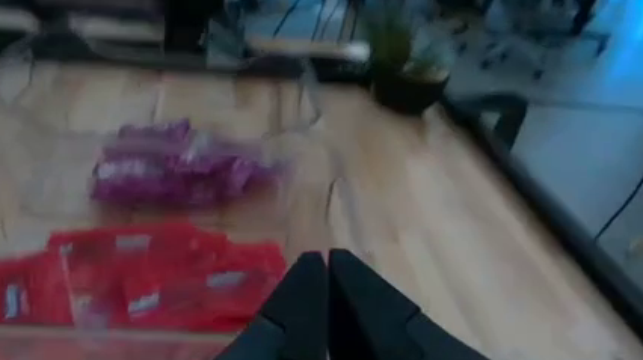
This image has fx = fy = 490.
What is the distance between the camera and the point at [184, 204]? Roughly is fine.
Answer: 16 inches
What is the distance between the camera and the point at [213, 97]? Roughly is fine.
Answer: 24 inches
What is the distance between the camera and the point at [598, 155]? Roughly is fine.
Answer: 114 inches
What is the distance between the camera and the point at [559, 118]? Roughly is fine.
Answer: 128 inches
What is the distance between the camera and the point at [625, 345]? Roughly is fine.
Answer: 15 inches
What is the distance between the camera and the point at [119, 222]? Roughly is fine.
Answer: 15 inches
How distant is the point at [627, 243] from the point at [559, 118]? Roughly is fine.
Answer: 50 inches
